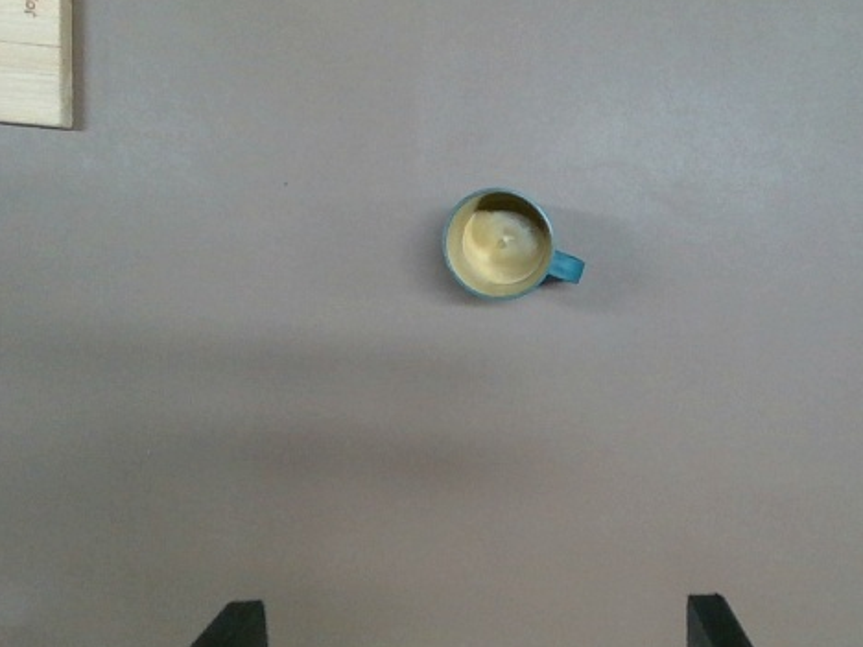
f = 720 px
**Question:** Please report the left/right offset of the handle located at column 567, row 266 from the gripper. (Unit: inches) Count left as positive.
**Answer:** -1.8

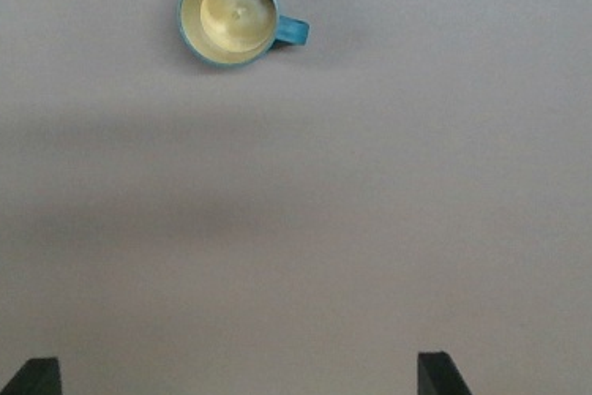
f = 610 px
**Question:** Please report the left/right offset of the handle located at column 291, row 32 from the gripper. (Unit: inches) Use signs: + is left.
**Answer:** -0.8

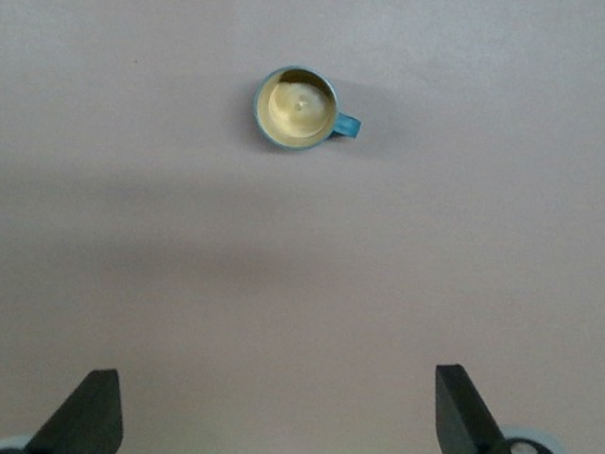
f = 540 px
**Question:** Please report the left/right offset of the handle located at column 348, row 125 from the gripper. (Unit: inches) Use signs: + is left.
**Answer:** -1.9

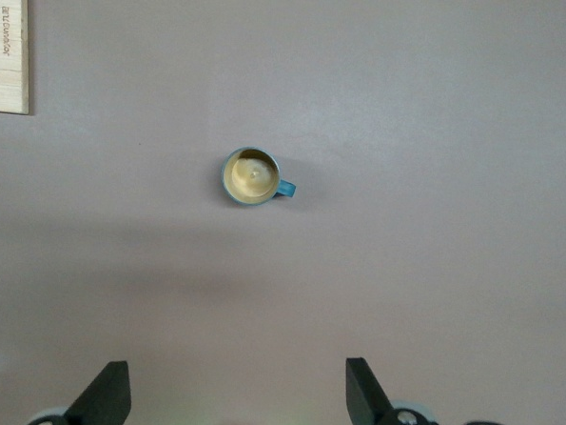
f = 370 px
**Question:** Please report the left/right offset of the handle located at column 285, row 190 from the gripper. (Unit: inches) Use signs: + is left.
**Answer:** -1.9

